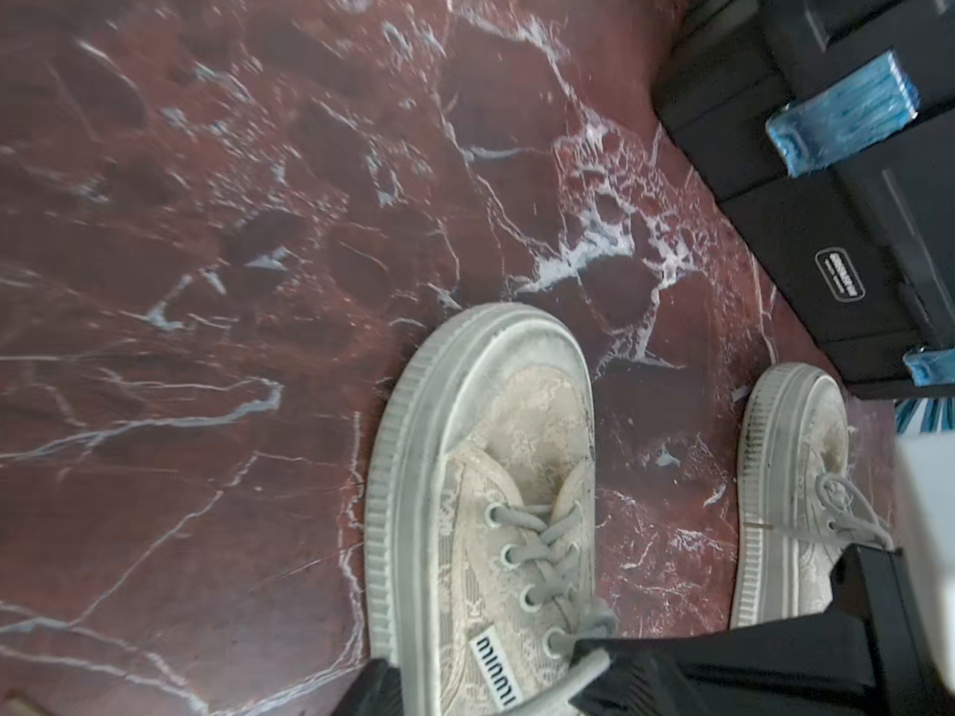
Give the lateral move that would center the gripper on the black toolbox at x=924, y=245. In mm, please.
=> 297 millimeters to the right.
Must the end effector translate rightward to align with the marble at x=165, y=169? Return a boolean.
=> False
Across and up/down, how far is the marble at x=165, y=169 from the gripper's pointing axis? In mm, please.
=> 125 millimeters to the left, 71 millimeters up.
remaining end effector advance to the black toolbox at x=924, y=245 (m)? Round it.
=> About 0.31 meters.
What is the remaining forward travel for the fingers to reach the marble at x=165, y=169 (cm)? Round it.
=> About 13 centimeters.
